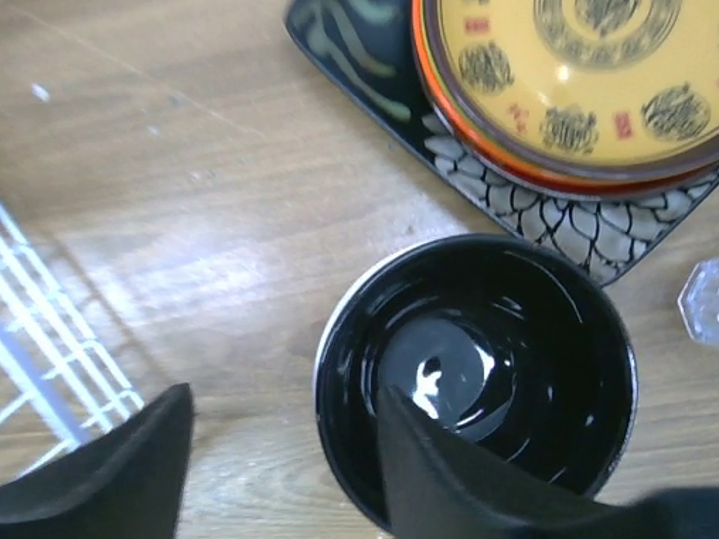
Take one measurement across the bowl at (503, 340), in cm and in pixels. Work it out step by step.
Physical size ≈ 11.1 cm
Edge pixels: (314, 401), (630, 347)
Size in the image = √((630 - 314)² + (401 - 347)²) = 321 px
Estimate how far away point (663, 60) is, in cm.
22.0
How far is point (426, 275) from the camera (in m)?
0.205
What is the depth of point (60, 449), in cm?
29.8
